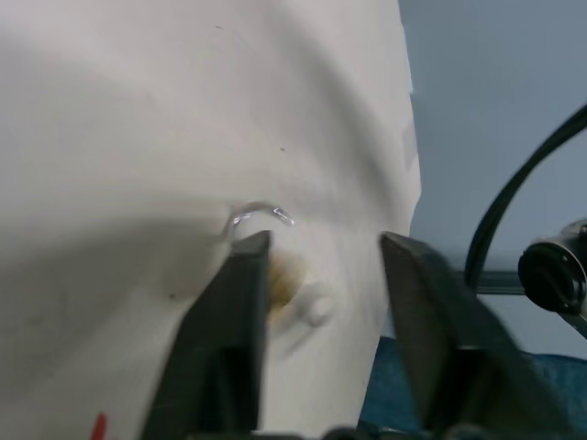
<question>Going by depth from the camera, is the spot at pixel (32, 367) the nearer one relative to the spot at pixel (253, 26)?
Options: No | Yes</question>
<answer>Yes</answer>
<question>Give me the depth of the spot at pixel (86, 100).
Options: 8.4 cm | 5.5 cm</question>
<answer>8.4 cm</answer>
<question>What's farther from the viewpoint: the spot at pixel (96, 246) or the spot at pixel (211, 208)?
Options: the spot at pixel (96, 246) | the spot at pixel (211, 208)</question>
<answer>the spot at pixel (211, 208)</answer>
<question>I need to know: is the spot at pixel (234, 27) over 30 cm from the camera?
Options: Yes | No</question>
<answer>No</answer>
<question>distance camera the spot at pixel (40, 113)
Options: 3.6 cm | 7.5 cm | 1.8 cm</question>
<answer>7.5 cm</answer>
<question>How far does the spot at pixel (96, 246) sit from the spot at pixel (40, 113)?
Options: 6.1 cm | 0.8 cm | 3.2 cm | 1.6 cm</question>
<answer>3.2 cm</answer>
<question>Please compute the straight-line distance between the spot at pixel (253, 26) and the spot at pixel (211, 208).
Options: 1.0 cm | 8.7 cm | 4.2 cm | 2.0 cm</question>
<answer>8.7 cm</answer>
